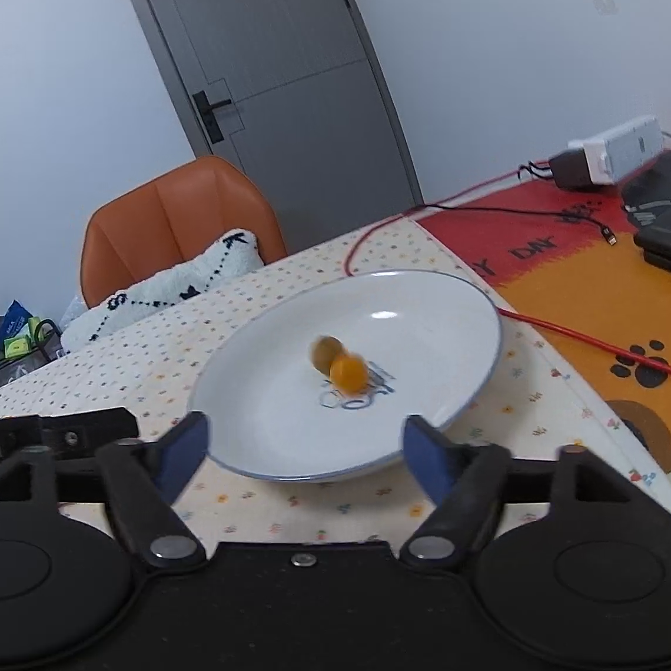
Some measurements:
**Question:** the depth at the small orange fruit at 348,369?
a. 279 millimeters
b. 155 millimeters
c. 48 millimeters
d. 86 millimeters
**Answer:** a

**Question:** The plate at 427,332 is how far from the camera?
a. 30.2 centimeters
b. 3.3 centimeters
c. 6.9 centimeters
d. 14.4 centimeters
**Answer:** a

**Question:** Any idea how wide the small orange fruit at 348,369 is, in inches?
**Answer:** 1.0 inches

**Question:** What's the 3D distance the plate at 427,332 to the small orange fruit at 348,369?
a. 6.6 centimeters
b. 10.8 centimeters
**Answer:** a

